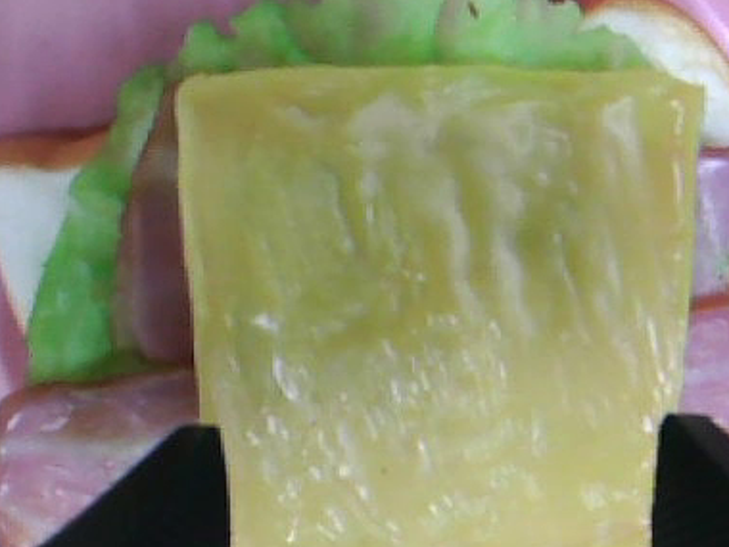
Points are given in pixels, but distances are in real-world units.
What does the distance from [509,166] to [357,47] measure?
0.094 ft

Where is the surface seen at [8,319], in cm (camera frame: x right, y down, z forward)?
(-5.7, 0.7, 15.8)

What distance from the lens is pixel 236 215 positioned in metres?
0.131

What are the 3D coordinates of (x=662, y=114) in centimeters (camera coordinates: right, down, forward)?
(4.7, -2.5, 14.6)

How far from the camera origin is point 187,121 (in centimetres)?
12.9

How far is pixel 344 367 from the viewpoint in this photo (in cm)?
13.9

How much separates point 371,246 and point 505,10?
4.3 cm

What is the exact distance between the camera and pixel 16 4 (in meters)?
0.138

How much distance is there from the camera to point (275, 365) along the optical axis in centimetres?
13.7

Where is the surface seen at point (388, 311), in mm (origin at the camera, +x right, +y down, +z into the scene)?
(4, 6, 138)

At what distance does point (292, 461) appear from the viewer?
0.142 m

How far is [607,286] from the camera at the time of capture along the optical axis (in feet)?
0.488

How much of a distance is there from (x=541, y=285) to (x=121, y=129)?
66 mm

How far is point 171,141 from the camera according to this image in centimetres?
13.3

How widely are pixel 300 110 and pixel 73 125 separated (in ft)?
0.141

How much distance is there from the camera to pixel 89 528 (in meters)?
0.094

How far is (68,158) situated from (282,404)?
0.047m
